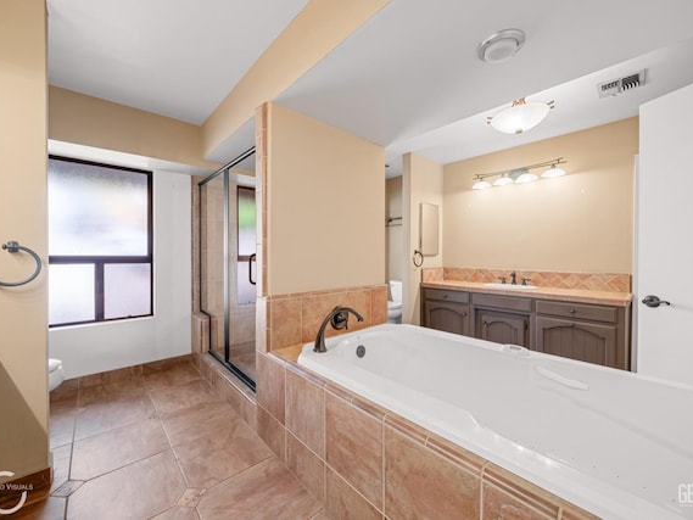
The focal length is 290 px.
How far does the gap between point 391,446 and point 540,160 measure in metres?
3.34

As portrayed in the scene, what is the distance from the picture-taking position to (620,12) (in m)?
1.12

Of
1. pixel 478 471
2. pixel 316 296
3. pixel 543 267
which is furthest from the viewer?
pixel 543 267

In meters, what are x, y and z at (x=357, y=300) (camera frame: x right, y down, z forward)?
(0.07, 0.30, 2.18)

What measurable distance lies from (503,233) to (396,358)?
230 centimetres

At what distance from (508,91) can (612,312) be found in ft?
6.41

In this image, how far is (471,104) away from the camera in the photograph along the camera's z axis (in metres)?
1.78

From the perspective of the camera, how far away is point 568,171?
3004 millimetres

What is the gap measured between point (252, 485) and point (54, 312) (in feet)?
7.62

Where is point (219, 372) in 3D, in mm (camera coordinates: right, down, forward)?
(-1076, 943, 2422)

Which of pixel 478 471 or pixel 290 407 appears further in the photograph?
pixel 290 407

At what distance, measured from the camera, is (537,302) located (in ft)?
8.92

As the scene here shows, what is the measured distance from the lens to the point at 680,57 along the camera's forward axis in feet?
5.99

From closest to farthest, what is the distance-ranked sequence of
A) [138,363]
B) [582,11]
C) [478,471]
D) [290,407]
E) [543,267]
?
[478,471] → [582,11] → [290,407] → [138,363] → [543,267]

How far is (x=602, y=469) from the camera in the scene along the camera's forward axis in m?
1.23

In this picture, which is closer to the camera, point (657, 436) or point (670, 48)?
point (657, 436)

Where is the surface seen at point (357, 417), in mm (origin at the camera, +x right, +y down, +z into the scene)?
(39, 626, 1167)

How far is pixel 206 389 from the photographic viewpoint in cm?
247

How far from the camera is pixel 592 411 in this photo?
129cm

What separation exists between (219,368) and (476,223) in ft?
10.6

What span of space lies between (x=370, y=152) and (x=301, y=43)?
38.4 inches

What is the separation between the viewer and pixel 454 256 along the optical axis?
384 cm

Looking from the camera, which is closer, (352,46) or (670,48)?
(352,46)
